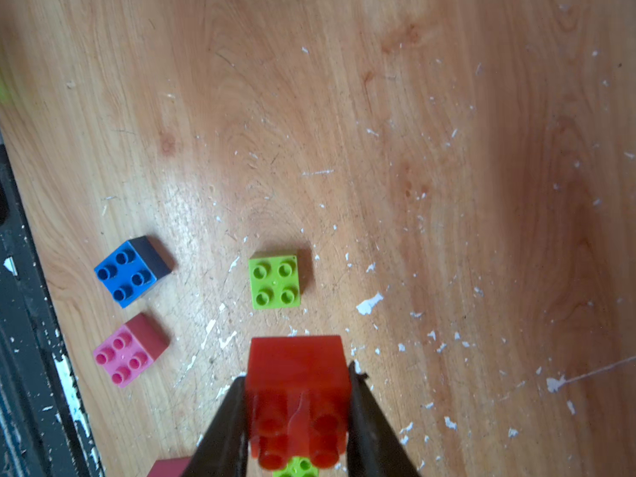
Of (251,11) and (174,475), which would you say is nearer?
(251,11)

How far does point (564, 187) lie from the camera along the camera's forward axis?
0.202 meters

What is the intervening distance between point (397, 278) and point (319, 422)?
13.7 centimetres

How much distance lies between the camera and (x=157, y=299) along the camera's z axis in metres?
0.207

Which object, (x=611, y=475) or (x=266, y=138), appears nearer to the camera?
(x=266, y=138)

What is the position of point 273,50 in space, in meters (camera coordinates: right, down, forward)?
(-0.030, -0.117, 0.186)

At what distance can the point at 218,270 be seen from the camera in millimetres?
205

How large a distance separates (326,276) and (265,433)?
0.428 ft

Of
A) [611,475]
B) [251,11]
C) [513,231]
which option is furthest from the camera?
[611,475]

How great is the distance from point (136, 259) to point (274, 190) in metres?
0.102

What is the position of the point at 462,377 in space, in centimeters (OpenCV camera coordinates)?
(10.2, 9.2, 21.7)

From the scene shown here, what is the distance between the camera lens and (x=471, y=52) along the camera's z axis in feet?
0.621

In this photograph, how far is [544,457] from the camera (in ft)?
0.740

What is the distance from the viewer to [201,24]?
0.183 meters

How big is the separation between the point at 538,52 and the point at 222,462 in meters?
0.259

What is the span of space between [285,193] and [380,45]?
0.360 ft

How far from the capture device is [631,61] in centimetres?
19.3

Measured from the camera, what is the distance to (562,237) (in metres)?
0.206

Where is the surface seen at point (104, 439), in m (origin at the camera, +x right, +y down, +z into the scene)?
(-0.168, 0.146, 0.220)

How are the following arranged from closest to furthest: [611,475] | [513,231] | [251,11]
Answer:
[251,11]
[513,231]
[611,475]

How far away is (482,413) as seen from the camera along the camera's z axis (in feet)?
0.723

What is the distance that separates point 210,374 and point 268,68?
0.209 meters

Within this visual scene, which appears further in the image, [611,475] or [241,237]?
[611,475]
